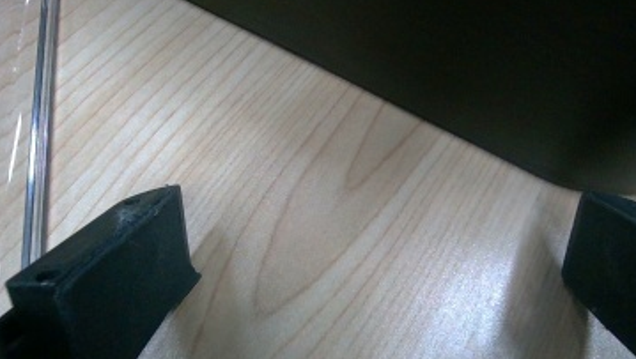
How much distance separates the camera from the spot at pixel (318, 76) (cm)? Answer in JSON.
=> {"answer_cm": 12.1}
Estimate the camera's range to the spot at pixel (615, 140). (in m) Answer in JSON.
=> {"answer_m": 0.079}
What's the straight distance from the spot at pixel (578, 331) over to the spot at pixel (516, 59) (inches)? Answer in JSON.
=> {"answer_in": 2.5}
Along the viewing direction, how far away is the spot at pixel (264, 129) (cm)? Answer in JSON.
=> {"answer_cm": 11.4}
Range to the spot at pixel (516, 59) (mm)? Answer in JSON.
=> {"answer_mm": 78}
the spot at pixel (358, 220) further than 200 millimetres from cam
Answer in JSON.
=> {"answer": false}
